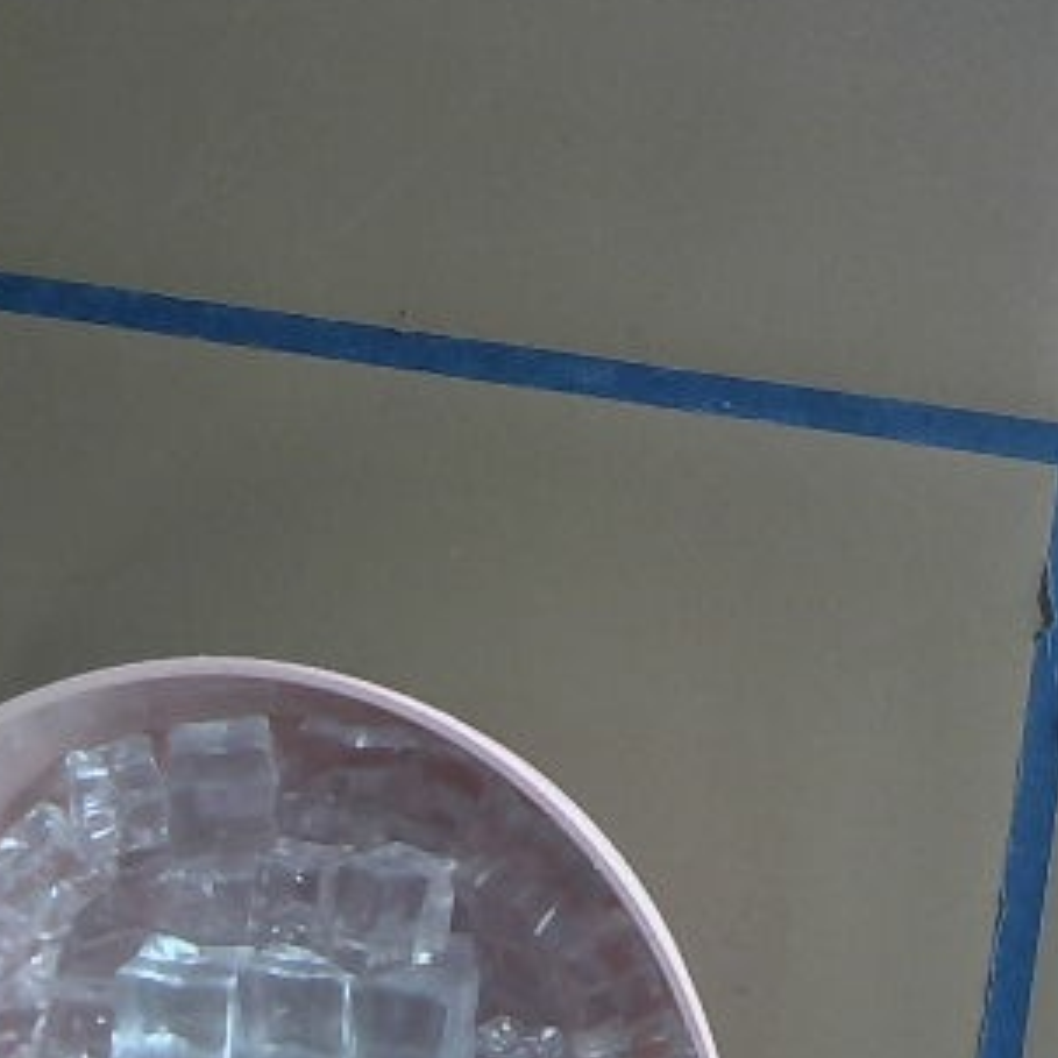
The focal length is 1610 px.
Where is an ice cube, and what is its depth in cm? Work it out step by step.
Location: (113, 780)
Opposite edges: (104, 746), (131, 854)
Size in the image = sqrt((131 - 104)^2 + (854 - 746)^2) = 111 px
Real size ≈ 2.5 cm
Distance from the camera = focal length * real size / size in the image = 1610 * 2.5 / 111 = 36.3 cm
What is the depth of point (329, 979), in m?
0.341
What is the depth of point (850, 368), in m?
0.399
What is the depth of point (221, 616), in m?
0.409
